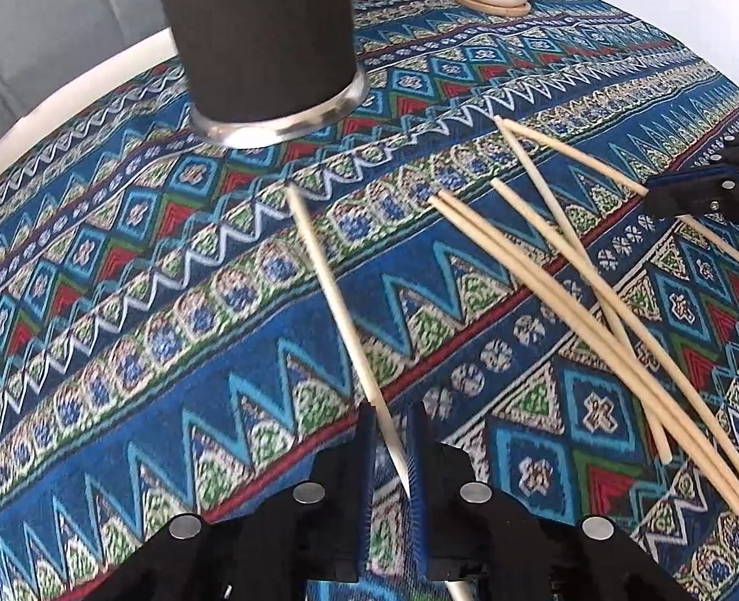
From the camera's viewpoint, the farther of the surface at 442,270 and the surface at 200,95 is the surface at 200,95.
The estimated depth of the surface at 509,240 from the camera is 16.4 centimeters.
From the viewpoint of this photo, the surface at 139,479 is 11.9 centimeters away.
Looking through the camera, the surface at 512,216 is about 17.0 centimeters away.
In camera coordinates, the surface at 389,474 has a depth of 12.0 centimeters.
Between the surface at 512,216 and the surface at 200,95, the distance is 17.8 centimeters.
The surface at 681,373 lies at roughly 12.8 centimeters from the camera.
